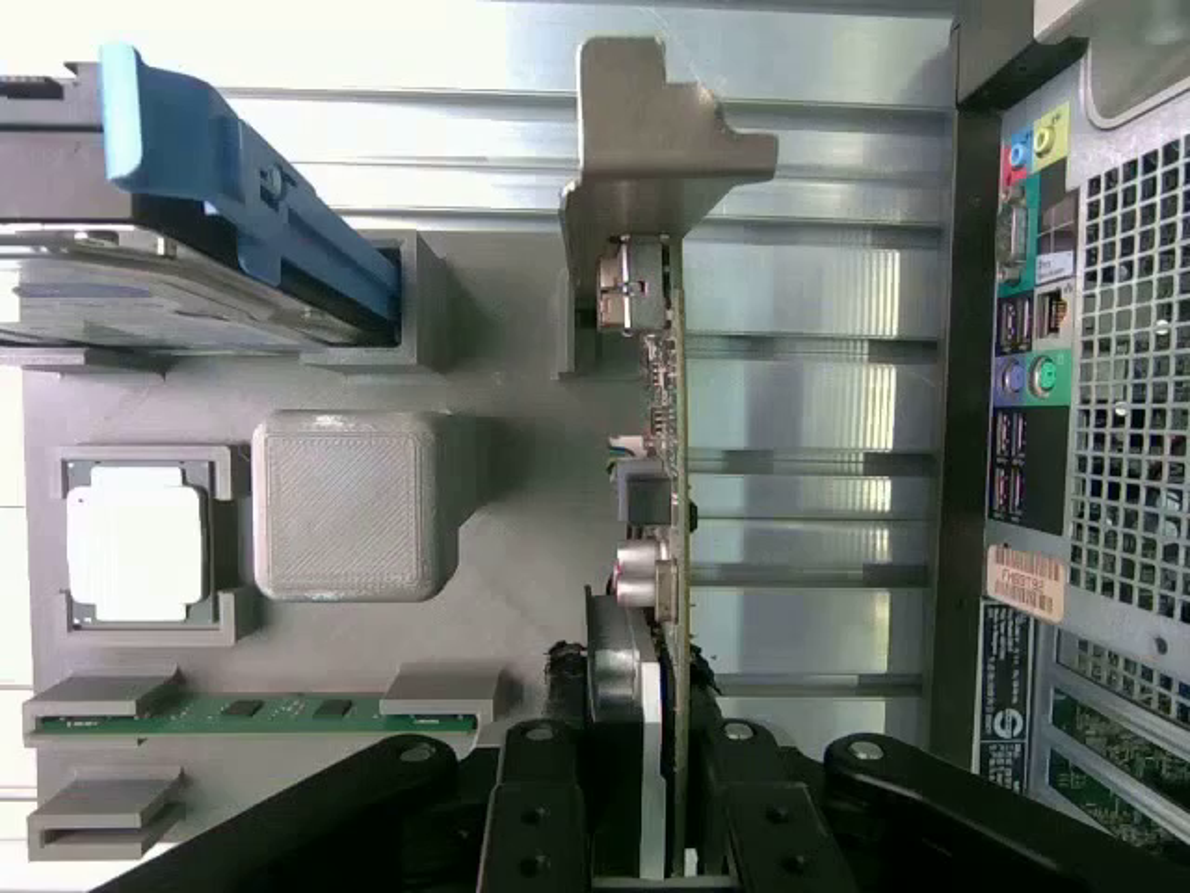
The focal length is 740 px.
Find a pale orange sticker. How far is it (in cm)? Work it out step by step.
Pixel: (1027, 581)
Edge pixels: (1019, 609), (1031, 553)
Size in pixels = √((1031 - 1019)² + (609 - 553)²) = 57 px
Real size ≈ 1.7 cm
Depth = focal length · real size / size in pixels = 740 · 1.7 / 57 = 22.1 cm
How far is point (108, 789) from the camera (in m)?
0.201
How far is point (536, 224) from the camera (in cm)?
21.2
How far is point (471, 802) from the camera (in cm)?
9.6
